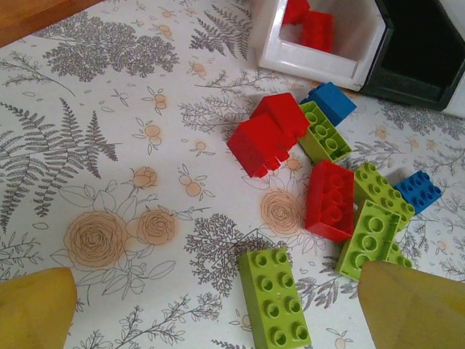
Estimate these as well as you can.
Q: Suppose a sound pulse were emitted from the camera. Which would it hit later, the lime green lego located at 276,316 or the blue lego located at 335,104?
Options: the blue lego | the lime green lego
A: the blue lego
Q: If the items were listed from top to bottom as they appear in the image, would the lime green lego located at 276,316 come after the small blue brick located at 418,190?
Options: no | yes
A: yes
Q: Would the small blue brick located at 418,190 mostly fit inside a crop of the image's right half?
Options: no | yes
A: yes
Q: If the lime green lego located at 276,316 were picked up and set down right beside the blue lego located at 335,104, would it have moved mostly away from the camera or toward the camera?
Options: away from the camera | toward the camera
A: away from the camera
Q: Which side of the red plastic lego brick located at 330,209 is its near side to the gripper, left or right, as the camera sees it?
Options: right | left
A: left
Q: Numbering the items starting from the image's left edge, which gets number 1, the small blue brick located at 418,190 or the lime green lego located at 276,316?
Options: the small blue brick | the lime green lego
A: the lime green lego
